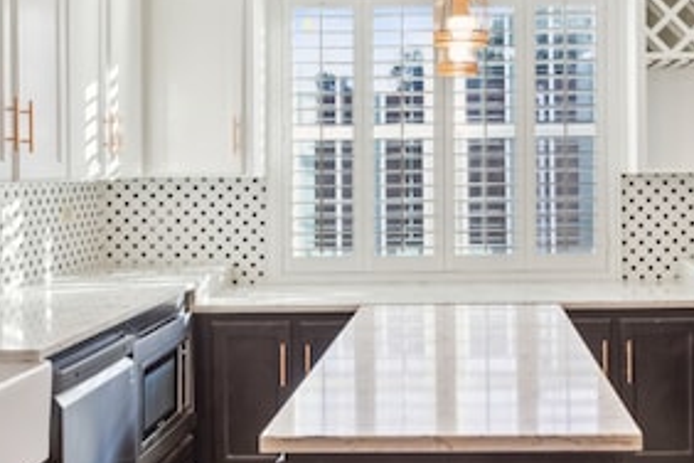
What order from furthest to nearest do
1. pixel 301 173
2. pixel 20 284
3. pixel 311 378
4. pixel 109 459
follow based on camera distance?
pixel 301 173 > pixel 20 284 > pixel 109 459 > pixel 311 378

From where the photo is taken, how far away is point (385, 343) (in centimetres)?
312

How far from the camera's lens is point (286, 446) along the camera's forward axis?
2.10 m

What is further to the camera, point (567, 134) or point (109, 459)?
point (567, 134)

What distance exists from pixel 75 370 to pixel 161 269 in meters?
1.84

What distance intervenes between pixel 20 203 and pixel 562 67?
2.69 m

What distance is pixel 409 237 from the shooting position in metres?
5.13

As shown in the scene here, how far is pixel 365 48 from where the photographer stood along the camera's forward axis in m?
5.07

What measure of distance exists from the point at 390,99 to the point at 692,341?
193 cm

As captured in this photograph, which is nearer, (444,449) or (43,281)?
(444,449)

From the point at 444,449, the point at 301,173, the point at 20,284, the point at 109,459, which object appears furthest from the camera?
the point at 301,173

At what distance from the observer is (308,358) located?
4475 mm

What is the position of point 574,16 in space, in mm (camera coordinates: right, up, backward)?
(1191, 1128, -4969)

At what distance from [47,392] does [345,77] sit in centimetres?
261

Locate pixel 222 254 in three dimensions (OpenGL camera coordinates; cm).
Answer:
(-63, -11, -517)

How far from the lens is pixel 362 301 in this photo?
4.48 metres

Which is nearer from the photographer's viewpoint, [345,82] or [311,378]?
[311,378]

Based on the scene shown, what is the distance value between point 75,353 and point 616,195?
2.92m

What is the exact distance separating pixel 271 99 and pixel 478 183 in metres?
1.16

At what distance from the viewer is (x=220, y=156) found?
477 centimetres

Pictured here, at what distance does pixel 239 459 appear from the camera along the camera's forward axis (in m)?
4.57

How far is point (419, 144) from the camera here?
16.7 ft

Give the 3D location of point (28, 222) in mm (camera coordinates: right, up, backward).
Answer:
(-1367, 48, -4431)
